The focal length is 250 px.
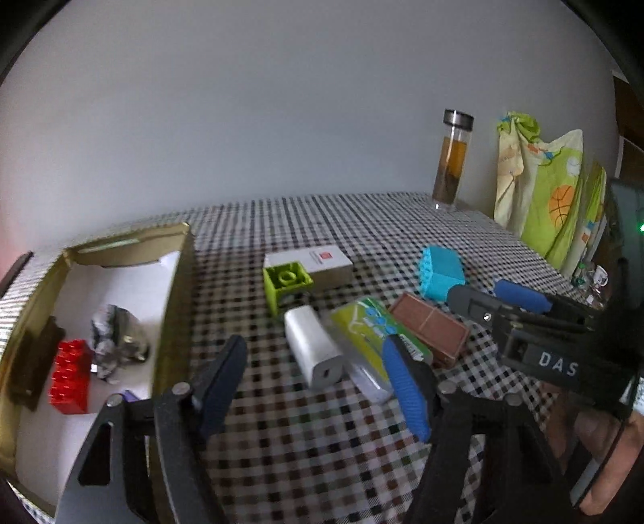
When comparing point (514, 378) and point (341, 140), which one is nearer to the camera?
point (514, 378)

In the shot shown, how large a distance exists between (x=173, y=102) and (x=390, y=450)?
0.507 m

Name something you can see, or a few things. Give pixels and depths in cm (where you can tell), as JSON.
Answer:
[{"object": "green packet", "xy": [370, 331], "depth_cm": 16.7}, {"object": "red brick", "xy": [71, 379]}, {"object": "gold tin tray", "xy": [171, 323], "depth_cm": 14.0}, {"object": "white power bank", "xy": [312, 347], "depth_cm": 14.3}, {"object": "dark bar", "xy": [32, 363]}, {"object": "lime-green brick", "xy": [286, 282], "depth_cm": 18.7}]

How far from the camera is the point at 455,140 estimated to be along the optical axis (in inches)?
14.63

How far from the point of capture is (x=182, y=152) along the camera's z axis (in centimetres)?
34.0

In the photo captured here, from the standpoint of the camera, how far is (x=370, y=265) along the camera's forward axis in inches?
10.81

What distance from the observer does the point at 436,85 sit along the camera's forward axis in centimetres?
36.4

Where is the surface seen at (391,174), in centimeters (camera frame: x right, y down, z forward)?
(16.5, -21.5, 47.9)

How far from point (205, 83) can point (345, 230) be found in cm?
33.8

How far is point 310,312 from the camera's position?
0.164m

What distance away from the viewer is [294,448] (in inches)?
4.76

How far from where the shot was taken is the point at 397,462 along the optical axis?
11.2 cm

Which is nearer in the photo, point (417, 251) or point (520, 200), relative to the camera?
point (417, 251)

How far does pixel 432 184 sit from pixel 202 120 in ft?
1.687

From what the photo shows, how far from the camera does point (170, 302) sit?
147 millimetres

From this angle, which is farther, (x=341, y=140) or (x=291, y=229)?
(x=341, y=140)

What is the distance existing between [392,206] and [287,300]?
1.110 ft

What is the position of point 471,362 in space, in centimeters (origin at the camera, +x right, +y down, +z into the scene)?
(13.5, 7.5, 17.0)
